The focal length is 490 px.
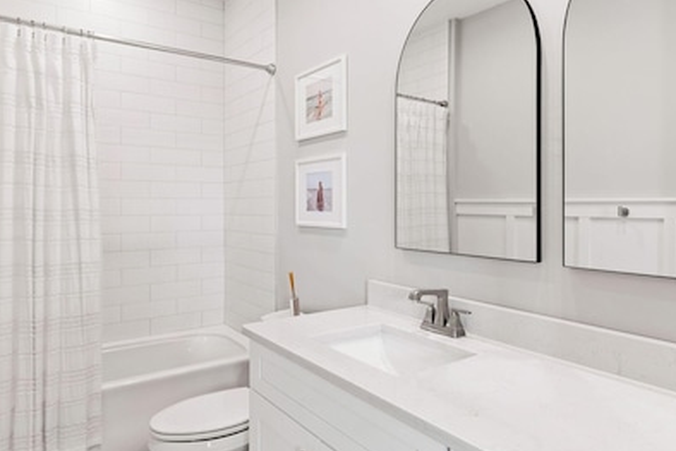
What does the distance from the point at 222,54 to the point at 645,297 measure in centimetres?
296

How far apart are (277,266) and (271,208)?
32cm

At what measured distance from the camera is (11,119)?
2.19m

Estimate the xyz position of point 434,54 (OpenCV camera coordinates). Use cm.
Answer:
(34, -60, 165)

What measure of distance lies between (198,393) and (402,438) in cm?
178

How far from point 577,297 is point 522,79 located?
2.06 ft

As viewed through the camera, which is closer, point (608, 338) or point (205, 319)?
point (608, 338)

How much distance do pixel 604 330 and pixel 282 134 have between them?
1.89 metres

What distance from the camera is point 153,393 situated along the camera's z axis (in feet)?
8.11

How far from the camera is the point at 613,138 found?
116cm

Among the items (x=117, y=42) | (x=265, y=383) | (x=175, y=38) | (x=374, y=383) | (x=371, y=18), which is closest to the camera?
(x=374, y=383)

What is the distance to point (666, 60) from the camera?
1046mm

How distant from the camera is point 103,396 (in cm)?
238

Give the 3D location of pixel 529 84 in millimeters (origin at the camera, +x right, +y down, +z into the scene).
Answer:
(550, -405, 1354)

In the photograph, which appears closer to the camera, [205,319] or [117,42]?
[117,42]

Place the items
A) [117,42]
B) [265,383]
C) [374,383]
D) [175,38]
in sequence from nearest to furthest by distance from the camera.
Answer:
[374,383] → [265,383] → [117,42] → [175,38]

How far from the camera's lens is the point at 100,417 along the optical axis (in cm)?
238

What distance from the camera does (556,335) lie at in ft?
4.18

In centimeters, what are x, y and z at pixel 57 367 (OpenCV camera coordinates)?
(-123, 62, 230)

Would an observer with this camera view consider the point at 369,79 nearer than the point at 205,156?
Yes

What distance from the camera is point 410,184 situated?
70.0 inches

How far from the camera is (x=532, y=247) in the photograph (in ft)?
4.43

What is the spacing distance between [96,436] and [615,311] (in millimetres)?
2251
